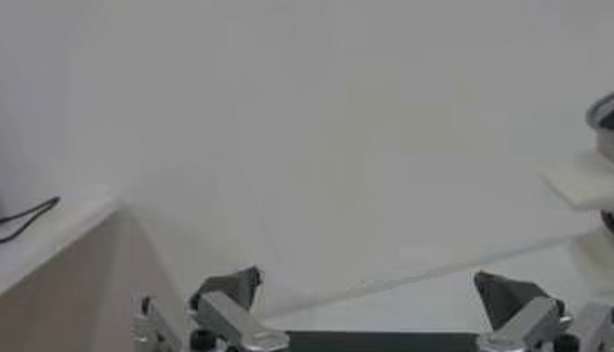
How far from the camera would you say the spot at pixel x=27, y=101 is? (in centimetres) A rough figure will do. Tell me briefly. The range from the camera to the spot at pixel x=27, y=101 is 71 centimetres.
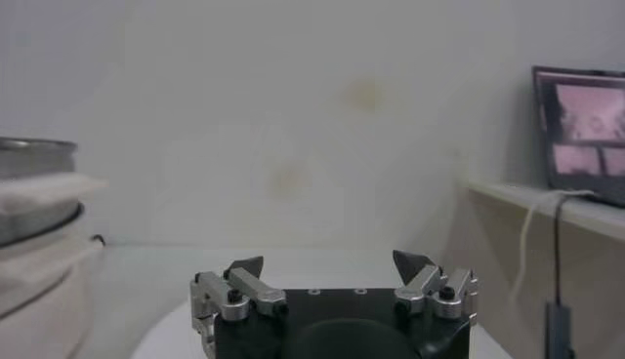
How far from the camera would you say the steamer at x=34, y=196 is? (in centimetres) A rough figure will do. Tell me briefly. The range from the camera to the steamer at x=34, y=196 is 24 centimetres.
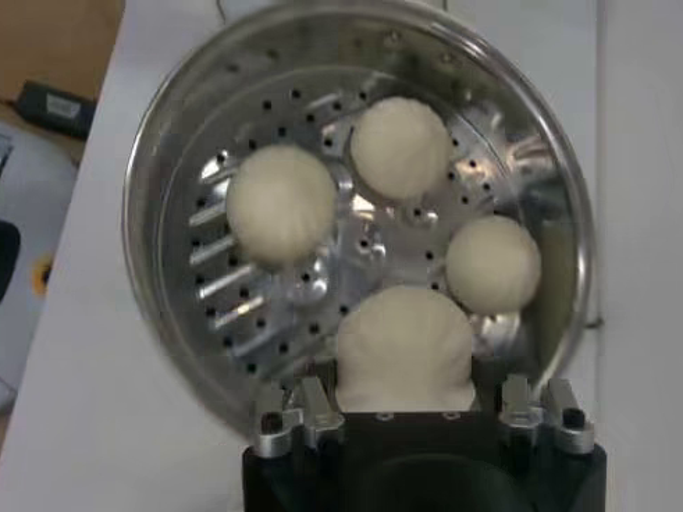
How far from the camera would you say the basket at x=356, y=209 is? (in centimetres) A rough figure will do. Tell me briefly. The range from the camera to the basket at x=356, y=209 is 35 centimetres.
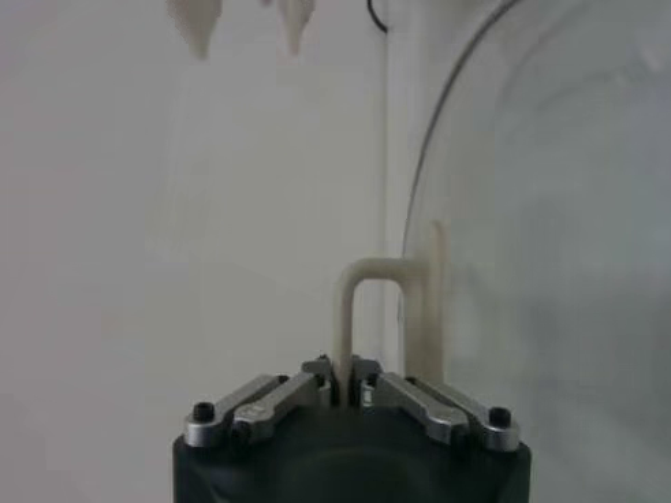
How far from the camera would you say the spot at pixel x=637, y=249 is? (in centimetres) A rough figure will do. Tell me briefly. The range from the camera to the spot at pixel x=637, y=249 is 17 centimetres.
